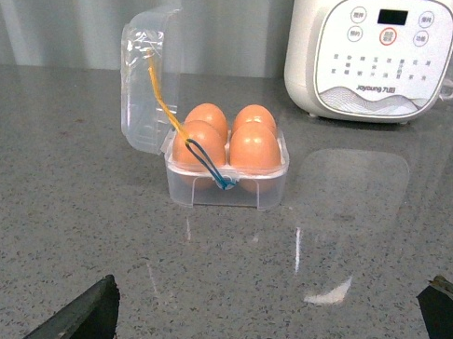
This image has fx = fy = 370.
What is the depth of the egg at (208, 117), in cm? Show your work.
Actual size: about 3.4 cm
Opposite edges: (193, 110), (228, 128)
Size in the image = sqrt((228 - 193)^2 + (128 - 110)^2) = 39 px
Distance = focal length * actual size / size in the image = 370 * 3.4 / 39 = 32.3 cm
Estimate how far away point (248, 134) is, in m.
0.292
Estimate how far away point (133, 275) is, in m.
0.232
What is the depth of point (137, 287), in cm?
22.3
